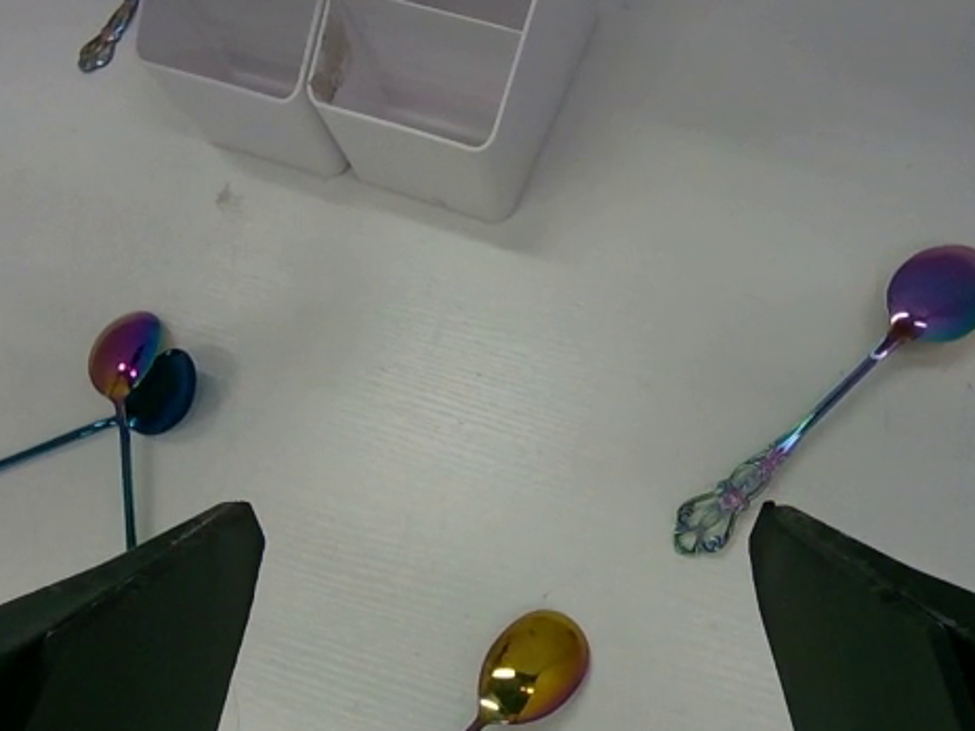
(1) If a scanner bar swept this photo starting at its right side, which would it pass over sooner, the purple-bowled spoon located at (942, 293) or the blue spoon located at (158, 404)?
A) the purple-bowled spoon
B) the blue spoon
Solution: A
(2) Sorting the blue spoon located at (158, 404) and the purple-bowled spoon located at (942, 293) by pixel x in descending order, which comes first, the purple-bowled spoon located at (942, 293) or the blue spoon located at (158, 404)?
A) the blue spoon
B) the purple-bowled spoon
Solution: B
